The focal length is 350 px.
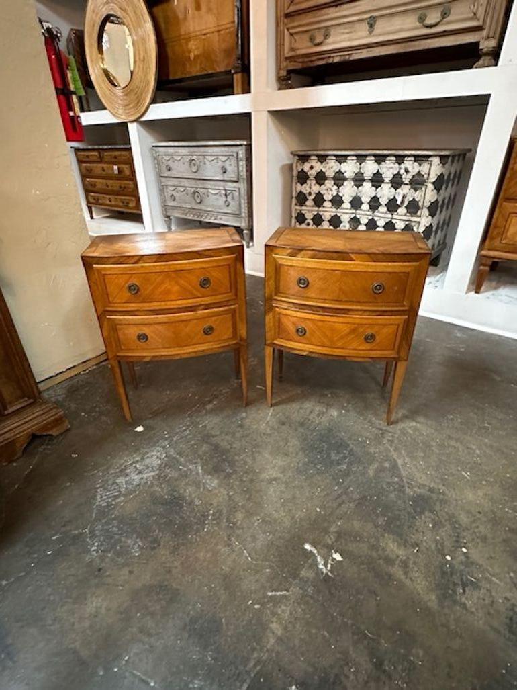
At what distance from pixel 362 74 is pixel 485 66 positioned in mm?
1176

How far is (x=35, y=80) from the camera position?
1.30 metres

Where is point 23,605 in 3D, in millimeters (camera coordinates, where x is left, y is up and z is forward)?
(564, -623, 843)

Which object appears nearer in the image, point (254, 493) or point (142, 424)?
point (254, 493)

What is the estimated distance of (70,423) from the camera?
1.40 metres

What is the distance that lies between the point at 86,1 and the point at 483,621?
5.37 m

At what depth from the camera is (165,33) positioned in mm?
2699

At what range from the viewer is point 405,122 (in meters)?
2.47

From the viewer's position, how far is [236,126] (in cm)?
332

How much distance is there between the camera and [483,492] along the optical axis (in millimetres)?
1093

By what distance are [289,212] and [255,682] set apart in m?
2.65

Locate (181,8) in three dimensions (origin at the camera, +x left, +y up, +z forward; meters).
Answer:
(0.55, 2.42, 2.53)

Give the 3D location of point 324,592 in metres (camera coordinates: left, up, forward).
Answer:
(-0.16, -0.60, 0.85)

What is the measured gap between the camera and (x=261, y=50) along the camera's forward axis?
214cm

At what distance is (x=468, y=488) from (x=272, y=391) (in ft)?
2.58

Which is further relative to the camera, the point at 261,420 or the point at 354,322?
the point at 261,420

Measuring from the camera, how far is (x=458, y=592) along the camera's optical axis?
85 centimetres

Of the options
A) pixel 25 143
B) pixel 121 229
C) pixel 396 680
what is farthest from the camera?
pixel 121 229

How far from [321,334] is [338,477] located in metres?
0.48

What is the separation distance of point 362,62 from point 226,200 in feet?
4.03

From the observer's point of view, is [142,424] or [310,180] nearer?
[142,424]

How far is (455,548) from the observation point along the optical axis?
94cm

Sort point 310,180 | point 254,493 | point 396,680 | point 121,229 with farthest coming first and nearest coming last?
point 121,229
point 310,180
point 254,493
point 396,680
